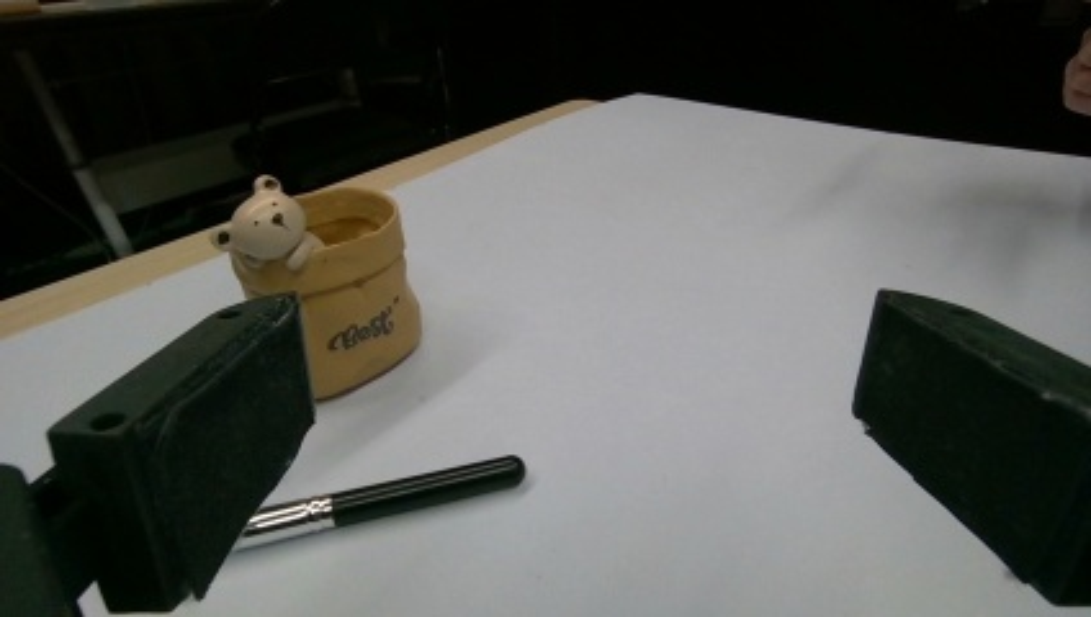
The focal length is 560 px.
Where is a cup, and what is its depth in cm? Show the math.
Location: (333, 294)
Edge pixels: (272, 175), (396, 363)
Apparent size = √((396 − 272)² + (363 − 175)²) = 225 px
True size ≈ 10.5 cm
Depth = focal length × true size / apparent size = 560 × 10.5 / 225 = 26.1 cm
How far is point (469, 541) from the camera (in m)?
0.205
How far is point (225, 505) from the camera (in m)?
0.067
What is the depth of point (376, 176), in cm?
57.4
